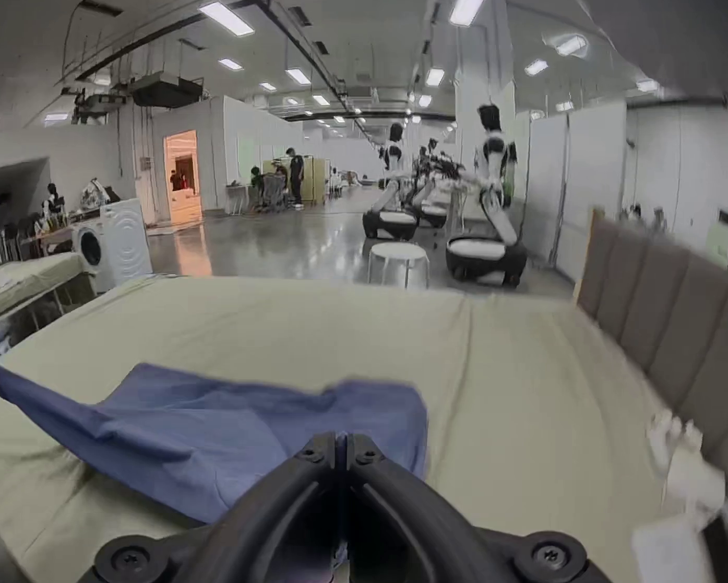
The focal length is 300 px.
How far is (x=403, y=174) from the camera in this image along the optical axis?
358.8 cm

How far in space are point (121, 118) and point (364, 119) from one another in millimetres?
6499

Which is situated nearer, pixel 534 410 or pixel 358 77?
pixel 534 410

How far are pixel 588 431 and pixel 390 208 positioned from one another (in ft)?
13.564

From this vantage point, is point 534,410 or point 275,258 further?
point 275,258

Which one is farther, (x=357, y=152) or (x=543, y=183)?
(x=357, y=152)

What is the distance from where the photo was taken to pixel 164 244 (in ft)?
14.402

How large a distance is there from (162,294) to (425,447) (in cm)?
104.8

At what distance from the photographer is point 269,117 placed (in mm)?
7069

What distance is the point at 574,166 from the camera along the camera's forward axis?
7.922ft

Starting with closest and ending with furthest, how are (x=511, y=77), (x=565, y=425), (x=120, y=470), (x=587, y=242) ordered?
1. (x=120, y=470)
2. (x=565, y=425)
3. (x=587, y=242)
4. (x=511, y=77)

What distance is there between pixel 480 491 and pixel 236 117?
332.07 inches

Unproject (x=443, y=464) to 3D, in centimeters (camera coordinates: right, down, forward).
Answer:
(12.1, 24.7, 37.5)

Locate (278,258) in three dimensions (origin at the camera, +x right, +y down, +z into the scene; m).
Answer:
(-0.977, -0.392, 3.330)

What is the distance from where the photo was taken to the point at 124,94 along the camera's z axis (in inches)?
178.32

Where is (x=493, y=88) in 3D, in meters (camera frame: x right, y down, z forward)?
(2.646, -4.050, 4.716)

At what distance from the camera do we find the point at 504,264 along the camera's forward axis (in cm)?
231.7

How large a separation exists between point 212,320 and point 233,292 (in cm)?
22.2

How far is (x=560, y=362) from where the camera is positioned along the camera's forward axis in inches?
24.12

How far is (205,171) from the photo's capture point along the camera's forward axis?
6468mm

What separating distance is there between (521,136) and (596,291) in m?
3.951

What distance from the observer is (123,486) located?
0.270 meters

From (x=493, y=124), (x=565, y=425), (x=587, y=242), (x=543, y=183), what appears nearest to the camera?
(x=565, y=425)
